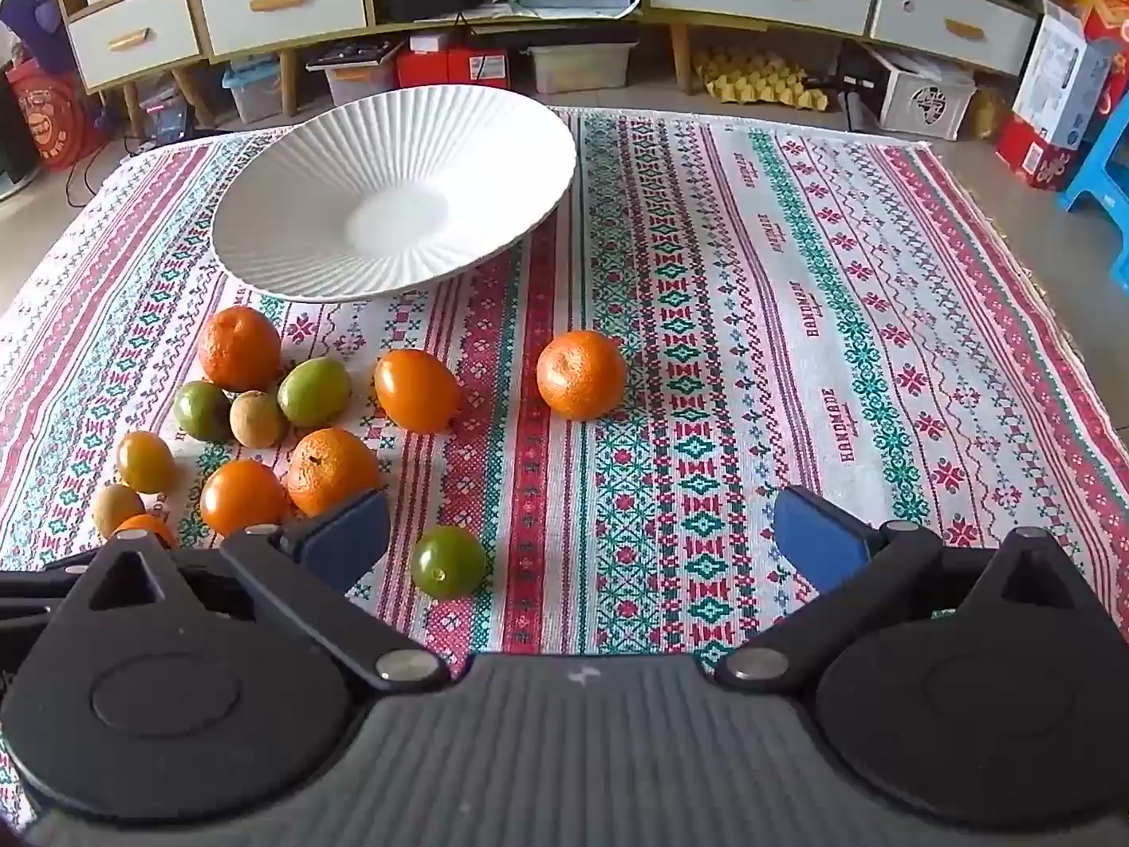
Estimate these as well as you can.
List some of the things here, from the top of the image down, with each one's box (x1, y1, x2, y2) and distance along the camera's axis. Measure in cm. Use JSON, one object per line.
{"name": "yellow egg carton", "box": [694, 49, 829, 112], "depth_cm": 118.3}
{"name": "white fluted bowl", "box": [212, 85, 576, 303], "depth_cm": 34.8}
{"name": "red cardboard box", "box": [996, 114, 1082, 191], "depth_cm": 101.8}
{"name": "orange fruit", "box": [198, 306, 281, 392], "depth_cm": 23.7}
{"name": "orange fruit", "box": [537, 330, 627, 421], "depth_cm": 23.6}
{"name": "orange fruit", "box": [373, 349, 461, 434], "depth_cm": 22.9}
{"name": "green fruit", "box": [277, 356, 352, 428], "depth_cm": 23.6}
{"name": "green fruit", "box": [173, 381, 231, 443], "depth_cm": 22.6}
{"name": "small brown fruit", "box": [230, 391, 289, 448], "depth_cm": 22.6}
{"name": "orange fruit", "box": [285, 428, 383, 517], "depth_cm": 20.0}
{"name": "orange fruit", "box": [116, 431, 176, 494], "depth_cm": 20.7}
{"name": "orange fruit", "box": [200, 459, 288, 537], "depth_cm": 19.7}
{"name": "small brown fruit", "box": [91, 484, 145, 540], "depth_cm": 19.0}
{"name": "green fruit", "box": [411, 526, 487, 600], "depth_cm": 19.0}

